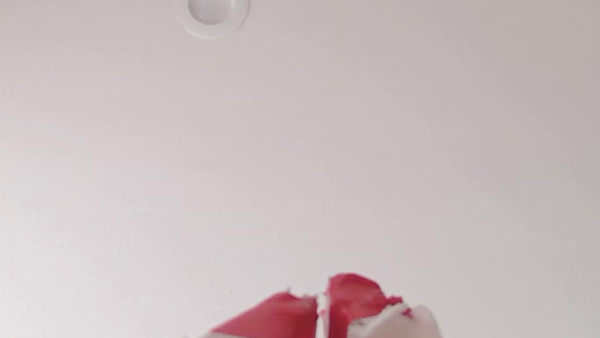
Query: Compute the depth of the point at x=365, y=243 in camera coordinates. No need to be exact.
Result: 44 inches
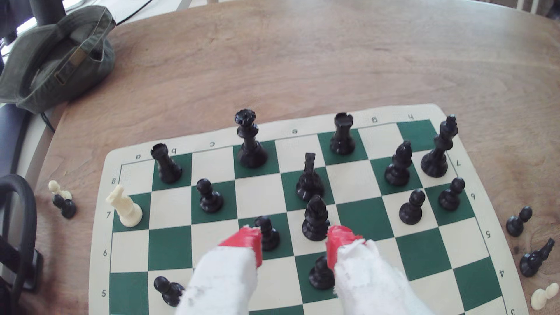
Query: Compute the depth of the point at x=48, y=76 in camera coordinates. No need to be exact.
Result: 14 inches
